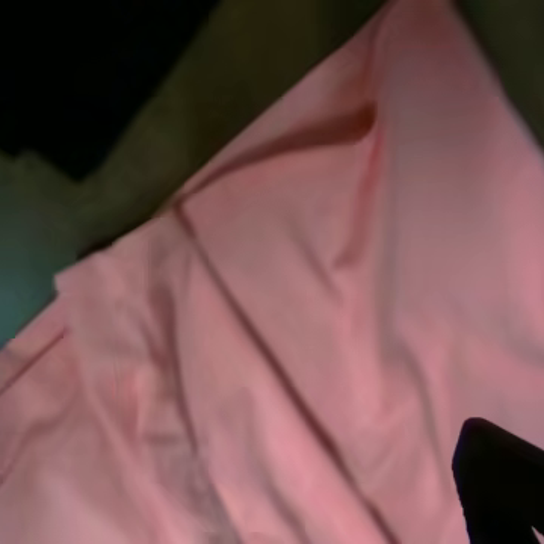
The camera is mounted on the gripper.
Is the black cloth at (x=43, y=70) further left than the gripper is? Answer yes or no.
yes
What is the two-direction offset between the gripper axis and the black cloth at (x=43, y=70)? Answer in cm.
left 7.7, up 5.7
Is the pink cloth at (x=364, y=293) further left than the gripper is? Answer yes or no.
no
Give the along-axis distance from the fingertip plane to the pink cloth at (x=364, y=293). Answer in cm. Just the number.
16.0
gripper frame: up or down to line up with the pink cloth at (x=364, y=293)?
down
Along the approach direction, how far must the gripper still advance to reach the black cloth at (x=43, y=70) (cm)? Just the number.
17.0
